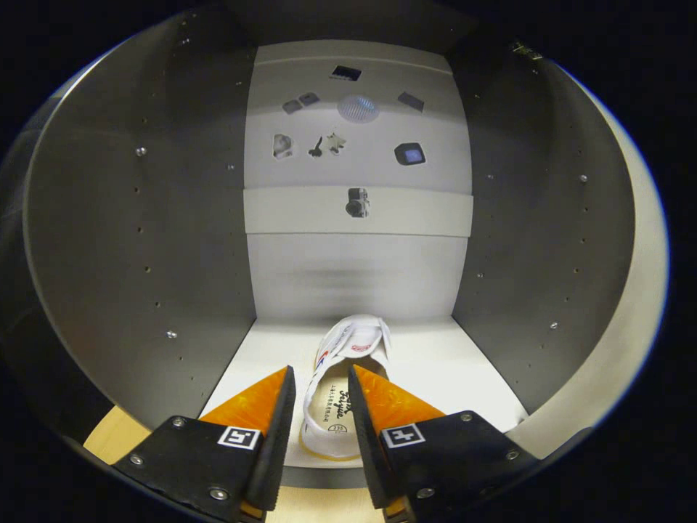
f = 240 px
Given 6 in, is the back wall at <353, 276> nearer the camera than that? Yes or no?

No.

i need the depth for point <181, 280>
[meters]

0.168 m.

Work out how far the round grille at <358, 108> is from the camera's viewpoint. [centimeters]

28.7 cm.

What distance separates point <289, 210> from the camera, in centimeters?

32.1 cm.

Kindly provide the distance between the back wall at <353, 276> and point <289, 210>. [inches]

5.7 in.

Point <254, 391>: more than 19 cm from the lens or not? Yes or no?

No.

